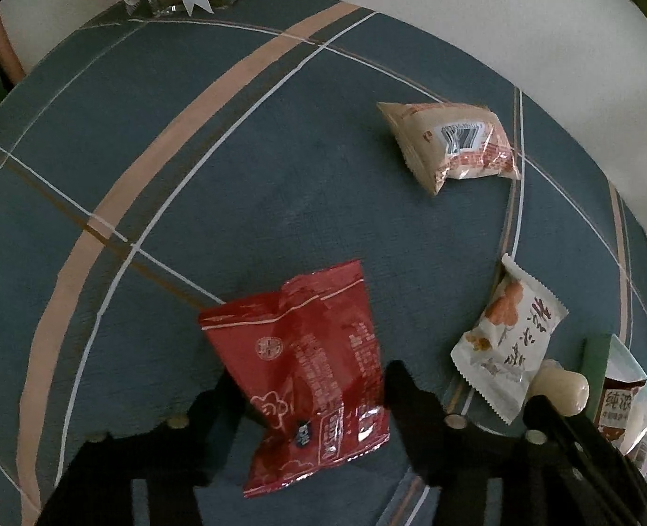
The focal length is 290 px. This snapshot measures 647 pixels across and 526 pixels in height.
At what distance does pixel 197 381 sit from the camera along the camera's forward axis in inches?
4.53

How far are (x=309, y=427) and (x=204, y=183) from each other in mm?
132

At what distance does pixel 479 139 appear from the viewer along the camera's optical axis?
0.15 m

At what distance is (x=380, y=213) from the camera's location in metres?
0.16

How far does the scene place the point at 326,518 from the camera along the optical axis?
102 millimetres

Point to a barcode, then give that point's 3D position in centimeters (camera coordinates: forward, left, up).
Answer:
[452,141], at (14.0, -7.2, 6.9)

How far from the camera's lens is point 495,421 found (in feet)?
0.43

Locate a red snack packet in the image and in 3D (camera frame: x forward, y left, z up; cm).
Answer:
[311,368], at (8.8, 0.4, -3.4)

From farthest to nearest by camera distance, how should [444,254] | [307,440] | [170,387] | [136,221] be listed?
[444,254] → [136,221] → [170,387] → [307,440]

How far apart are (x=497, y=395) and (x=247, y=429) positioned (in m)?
0.13

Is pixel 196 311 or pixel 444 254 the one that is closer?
pixel 196 311

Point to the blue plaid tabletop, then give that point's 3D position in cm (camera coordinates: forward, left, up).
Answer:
[269,181], at (15.2, 2.9, 4.5)

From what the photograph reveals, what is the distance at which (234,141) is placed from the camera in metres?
0.16

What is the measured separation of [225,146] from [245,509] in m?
0.20

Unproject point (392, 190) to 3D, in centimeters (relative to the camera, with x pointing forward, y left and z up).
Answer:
(16.3, -4.0, 4.3)

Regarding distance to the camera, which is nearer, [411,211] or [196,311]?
[196,311]

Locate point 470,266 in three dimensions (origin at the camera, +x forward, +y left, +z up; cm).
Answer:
(15.7, -8.8, 0.0)

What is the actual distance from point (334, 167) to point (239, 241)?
2.73 inches

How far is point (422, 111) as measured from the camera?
0.14 metres

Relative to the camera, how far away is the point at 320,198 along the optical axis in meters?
0.15
